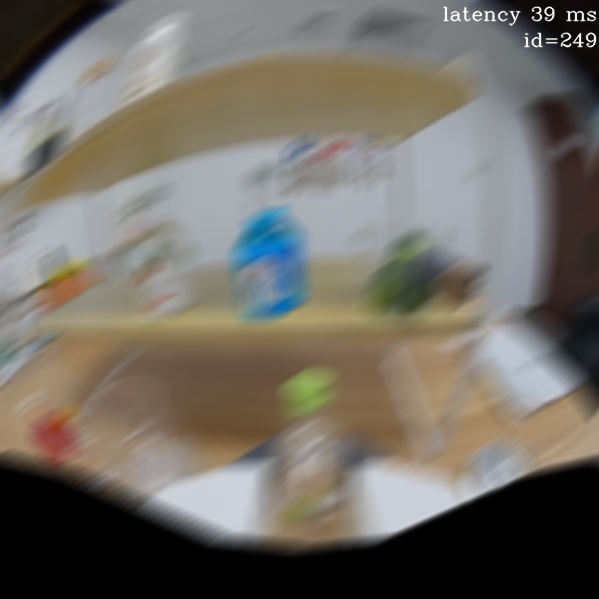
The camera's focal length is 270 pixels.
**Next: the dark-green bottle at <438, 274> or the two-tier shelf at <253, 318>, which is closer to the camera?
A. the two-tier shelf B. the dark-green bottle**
B.

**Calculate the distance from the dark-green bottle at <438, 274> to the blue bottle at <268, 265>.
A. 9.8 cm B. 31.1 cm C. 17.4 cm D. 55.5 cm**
A.

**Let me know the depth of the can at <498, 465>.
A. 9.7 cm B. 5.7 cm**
A.

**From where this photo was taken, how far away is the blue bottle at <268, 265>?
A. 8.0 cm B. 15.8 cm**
B.

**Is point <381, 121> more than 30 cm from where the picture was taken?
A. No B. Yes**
A.

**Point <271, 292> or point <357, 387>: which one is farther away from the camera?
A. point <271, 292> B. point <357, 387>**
B.

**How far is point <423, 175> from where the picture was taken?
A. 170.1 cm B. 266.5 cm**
A.

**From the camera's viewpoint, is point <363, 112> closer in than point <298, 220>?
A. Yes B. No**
A.

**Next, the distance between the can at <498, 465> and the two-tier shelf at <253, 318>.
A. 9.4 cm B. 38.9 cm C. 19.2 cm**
C.

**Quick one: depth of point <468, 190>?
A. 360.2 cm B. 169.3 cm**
B.

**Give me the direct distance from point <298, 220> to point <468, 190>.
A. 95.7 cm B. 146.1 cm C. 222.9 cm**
B.

